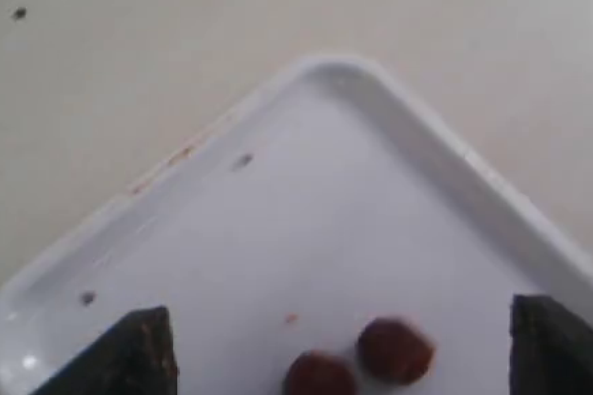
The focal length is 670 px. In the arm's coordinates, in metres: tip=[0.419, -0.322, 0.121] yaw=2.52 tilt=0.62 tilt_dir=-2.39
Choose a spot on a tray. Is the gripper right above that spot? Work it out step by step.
Tray: at (327, 209)
Going straight down, the gripper lands at: (281, 344)
Offset right in the image: about 0.018 m
Offset up in the image: about 0.054 m
Image right, in the arm's axes = (cos(yaw), sin(yaw)) = (cos(2.52), sin(2.52)) = (-0.813, 0.582)
Image up, in the arm's axes = (-sin(yaw), cos(yaw)) = (-0.582, -0.813)
Move = offset right * image right + offset up * image up = 0.018 * (-0.813, 0.582) + 0.054 * (-0.582, -0.813) = (-0.046, -0.033) m
Target = tip + move = (0.419, -0.322) + (-0.046, -0.033) = (0.373, -0.355) m
Length of the move = sqrt((-0.046)^2 + (-0.033)^2) = 0.057 m
Lined up (within 0.02 m)? 0.057 >= 0.02, so no
